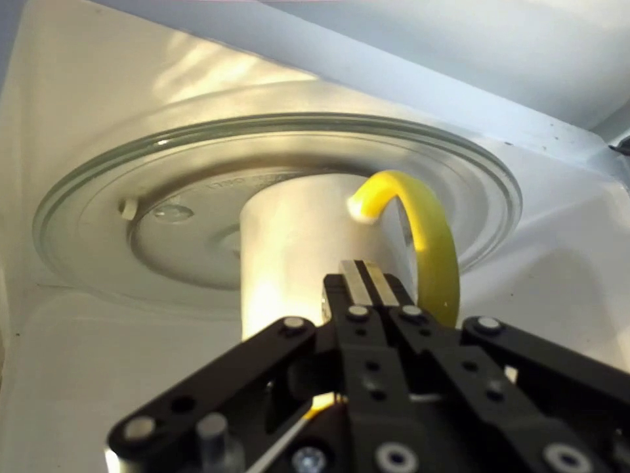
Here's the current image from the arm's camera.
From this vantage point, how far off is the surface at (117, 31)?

13.9 centimetres or so.

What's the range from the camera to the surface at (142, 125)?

Roughly 17.8 centimetres.

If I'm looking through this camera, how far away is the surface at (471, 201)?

24.6 centimetres from the camera.

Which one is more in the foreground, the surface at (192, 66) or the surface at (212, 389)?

The surface at (212, 389) sits closer.

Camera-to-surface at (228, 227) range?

Maybe 25.9 centimetres.

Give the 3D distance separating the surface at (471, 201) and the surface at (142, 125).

They're about 16.0 centimetres apart.

